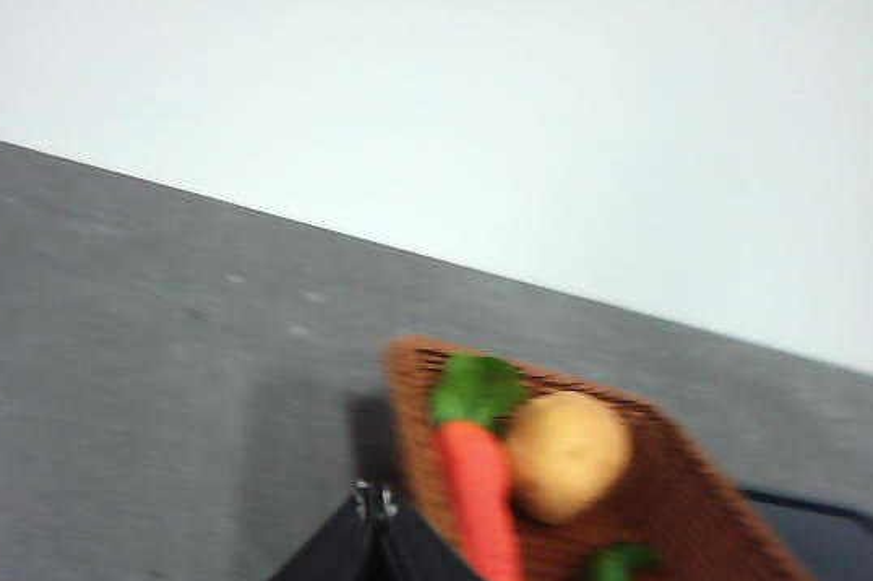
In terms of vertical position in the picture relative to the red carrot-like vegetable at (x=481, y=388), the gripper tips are further down.
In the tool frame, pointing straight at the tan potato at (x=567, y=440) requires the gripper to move down.
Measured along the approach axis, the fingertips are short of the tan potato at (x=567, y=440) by 21.7 centimeters.
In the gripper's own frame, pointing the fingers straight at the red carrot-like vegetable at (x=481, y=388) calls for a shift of 5.7 centimeters to the right and 8.0 centimeters down.
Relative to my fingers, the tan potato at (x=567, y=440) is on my right.
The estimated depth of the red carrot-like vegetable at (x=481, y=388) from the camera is 39.5 centimeters.
